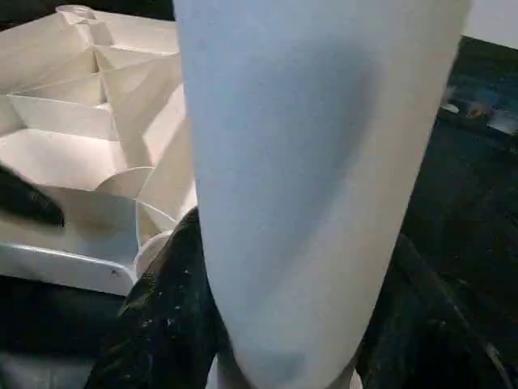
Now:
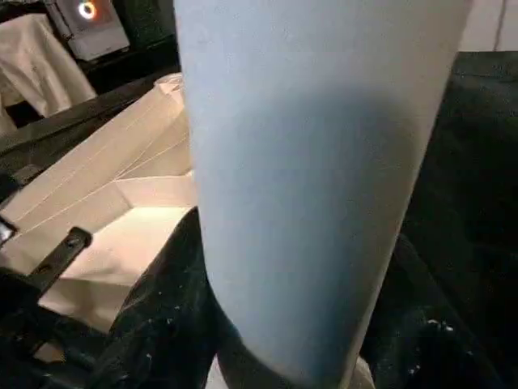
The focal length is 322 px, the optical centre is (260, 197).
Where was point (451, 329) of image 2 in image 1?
on the gripper
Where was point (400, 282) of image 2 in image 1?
on the gripper
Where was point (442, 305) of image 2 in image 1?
on the gripper
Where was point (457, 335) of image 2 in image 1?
on the gripper
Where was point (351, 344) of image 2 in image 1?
on the gripper
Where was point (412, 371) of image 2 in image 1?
on the gripper
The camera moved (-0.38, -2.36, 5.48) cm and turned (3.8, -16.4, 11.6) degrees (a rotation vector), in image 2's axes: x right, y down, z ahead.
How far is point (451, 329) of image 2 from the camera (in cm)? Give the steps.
Match in image 1: it moves with the camera, so can't triangulate
Depth by eye ≈ 5.7 cm
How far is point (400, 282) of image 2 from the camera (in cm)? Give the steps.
Match in image 1: it moves with the camera, so can't triangulate
Depth by eye ≈ 6.9 cm
